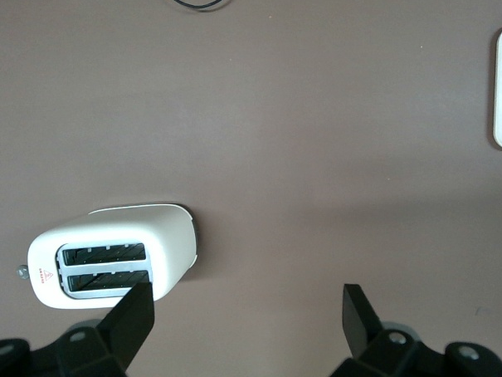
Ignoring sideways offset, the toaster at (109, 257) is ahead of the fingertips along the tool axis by 0.327m.
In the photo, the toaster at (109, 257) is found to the left of the gripper.
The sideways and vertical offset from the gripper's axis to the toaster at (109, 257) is 0.238m left and 0.085m down.
